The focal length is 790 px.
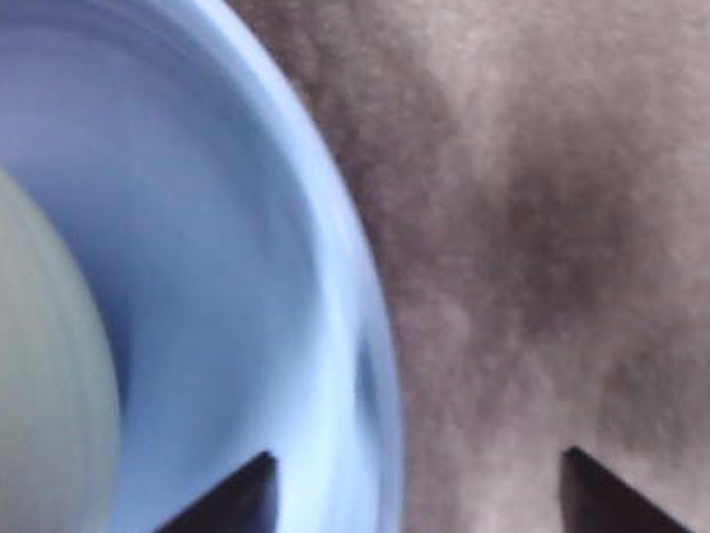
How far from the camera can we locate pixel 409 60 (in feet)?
0.479

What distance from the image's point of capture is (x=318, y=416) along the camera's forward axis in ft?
0.493

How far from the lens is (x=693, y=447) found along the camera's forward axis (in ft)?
0.419

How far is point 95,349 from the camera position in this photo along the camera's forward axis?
0.142 m

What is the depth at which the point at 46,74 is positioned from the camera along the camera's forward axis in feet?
0.566

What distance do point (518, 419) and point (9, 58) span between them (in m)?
0.130

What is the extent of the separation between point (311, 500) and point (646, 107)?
0.094 m

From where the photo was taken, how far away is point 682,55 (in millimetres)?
127

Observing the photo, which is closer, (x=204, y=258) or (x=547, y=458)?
(x=547, y=458)

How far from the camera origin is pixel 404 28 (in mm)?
146

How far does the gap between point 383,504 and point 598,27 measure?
87 mm

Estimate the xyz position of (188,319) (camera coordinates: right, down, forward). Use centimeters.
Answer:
(-3.3, 1.1, 16.2)

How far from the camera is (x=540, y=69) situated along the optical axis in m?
0.137

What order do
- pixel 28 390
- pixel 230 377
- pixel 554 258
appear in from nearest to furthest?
pixel 28 390 → pixel 554 258 → pixel 230 377

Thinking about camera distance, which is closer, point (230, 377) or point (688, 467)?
point (688, 467)

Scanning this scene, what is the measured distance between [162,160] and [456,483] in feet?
0.281

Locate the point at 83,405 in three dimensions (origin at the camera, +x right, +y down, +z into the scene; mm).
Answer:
(-43, 22, 131)

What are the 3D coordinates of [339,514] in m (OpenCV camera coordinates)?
(-0.003, 0.046, 0.146)

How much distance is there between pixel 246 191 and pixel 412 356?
44mm

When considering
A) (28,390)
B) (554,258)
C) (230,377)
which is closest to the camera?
(28,390)

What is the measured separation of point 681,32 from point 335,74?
0.062m

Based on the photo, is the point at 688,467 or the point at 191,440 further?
the point at 191,440

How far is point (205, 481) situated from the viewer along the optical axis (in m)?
0.161
